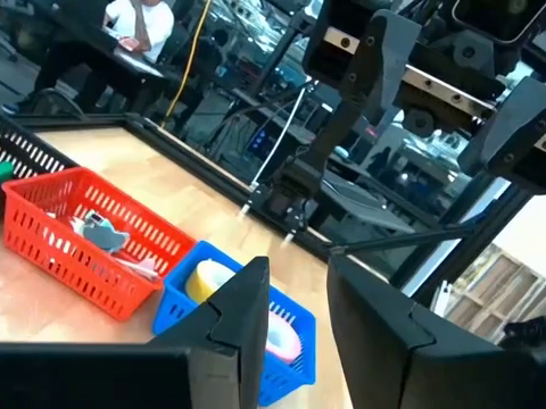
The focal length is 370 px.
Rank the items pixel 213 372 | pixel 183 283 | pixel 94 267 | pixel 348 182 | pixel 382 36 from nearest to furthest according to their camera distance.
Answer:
pixel 213 372, pixel 382 36, pixel 94 267, pixel 183 283, pixel 348 182

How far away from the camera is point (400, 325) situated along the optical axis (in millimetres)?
65

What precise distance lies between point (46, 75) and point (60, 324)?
9.104ft

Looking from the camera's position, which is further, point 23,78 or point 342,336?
point 23,78

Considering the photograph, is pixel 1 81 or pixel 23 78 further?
pixel 23 78

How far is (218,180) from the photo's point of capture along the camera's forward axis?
0.795m

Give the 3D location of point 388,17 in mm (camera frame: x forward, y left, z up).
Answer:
(220, -68, 111)

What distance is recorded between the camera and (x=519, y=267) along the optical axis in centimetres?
340.1

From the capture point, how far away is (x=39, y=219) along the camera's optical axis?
0.288 m

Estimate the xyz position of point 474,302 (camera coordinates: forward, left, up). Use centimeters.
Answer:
(353.5, -192.4, -94.0)

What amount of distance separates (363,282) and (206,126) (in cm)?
339.1

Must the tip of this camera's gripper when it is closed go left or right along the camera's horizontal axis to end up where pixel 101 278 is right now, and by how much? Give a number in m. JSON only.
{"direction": "left", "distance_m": 0.148}

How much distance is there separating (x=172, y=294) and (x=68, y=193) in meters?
0.175

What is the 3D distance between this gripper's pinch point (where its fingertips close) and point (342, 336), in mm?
26

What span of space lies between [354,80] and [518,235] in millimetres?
3823

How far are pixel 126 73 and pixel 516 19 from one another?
228.4 cm

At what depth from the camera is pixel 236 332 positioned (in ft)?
0.202

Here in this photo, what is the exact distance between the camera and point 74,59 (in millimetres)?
2342

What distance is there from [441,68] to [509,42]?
4.1cm

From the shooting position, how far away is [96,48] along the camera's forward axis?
76.96 inches

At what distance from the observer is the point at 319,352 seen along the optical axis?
46.4 centimetres

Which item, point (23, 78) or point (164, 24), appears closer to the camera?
point (164, 24)

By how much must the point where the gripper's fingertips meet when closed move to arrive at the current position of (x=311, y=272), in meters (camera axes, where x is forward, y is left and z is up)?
(0.577, -0.063, -0.106)

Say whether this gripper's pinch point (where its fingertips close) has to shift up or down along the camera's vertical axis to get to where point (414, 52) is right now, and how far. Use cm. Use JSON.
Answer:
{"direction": "up", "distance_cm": 11.8}

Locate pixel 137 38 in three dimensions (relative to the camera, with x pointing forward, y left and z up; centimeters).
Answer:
(229.0, 85.6, 104.8)

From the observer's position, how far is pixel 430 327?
64 mm

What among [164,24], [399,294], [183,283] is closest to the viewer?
[399,294]
